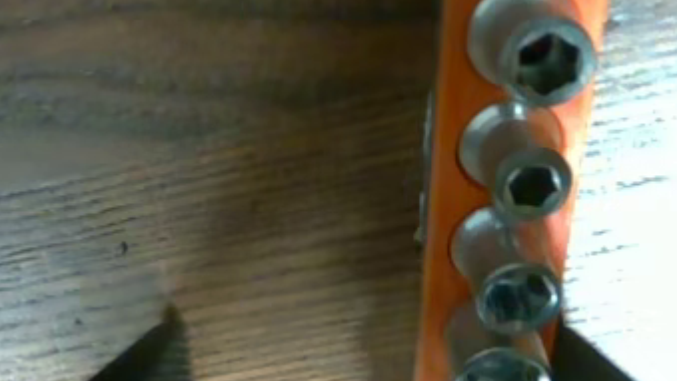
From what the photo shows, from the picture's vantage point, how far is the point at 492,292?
0.232 ft

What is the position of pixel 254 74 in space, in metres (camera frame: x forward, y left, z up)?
(0.079, 0.010, 0.014)

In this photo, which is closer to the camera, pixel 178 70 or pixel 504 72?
pixel 504 72

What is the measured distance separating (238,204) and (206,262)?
11 mm

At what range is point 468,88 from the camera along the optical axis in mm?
66

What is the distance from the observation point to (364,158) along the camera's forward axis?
0.277 ft

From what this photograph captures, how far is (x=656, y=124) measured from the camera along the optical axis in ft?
0.264

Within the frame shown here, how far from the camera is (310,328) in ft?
0.323

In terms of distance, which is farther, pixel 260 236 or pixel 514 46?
pixel 260 236

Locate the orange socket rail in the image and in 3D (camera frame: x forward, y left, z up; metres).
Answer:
(520,164), at (0.062, -0.018, 0.003)

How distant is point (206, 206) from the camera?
0.089 m

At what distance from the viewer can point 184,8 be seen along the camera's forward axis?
76 mm

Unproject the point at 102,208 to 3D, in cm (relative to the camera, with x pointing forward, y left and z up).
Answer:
(9.0, 3.2, -0.2)

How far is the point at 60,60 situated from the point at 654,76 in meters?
0.073

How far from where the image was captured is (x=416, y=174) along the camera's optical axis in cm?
8.5

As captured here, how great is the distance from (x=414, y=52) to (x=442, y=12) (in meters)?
0.013

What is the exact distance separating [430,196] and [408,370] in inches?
1.52
